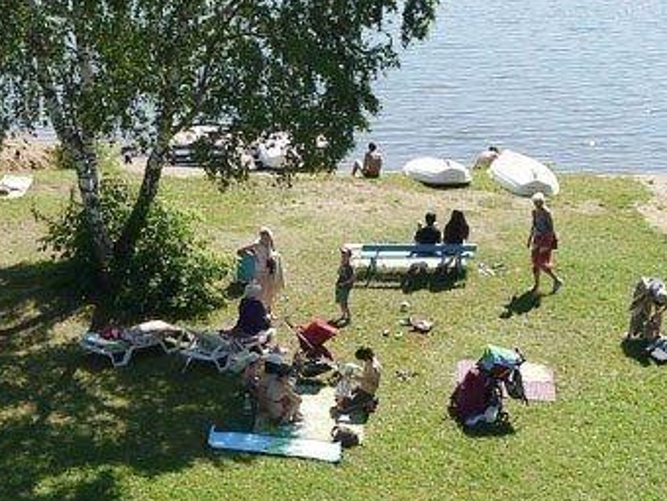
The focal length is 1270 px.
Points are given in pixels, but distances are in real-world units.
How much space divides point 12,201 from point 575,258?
1161cm

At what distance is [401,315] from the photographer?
21.3m

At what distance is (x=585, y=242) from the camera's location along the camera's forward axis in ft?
86.1

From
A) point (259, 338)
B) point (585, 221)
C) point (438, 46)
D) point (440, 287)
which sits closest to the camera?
point (259, 338)

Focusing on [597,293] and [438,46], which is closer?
[597,293]

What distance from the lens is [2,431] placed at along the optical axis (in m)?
16.5

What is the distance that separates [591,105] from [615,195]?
1977 centimetres

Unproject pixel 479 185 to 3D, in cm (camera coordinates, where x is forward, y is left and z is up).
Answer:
(3026, -332, 153)

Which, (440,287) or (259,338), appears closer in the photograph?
(259,338)

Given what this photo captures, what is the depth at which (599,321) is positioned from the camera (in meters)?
21.6

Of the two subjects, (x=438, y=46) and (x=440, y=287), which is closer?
(x=440, y=287)

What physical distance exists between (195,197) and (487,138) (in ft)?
62.4

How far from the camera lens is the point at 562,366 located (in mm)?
19733

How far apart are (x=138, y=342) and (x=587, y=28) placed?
4775 centimetres

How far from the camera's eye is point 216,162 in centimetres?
2033

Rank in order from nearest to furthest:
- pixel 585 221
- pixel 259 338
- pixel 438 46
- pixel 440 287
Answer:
pixel 259 338 < pixel 440 287 < pixel 585 221 < pixel 438 46

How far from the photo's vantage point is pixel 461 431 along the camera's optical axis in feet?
57.0

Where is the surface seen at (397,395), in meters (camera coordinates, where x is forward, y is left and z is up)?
(18.31, -0.85, -2.00)

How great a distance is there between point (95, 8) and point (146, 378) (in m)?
5.54

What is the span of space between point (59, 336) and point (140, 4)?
209 inches

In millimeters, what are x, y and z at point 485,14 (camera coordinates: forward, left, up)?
(64579, -7512, 11779)

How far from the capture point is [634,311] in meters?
20.8

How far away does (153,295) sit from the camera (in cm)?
2066
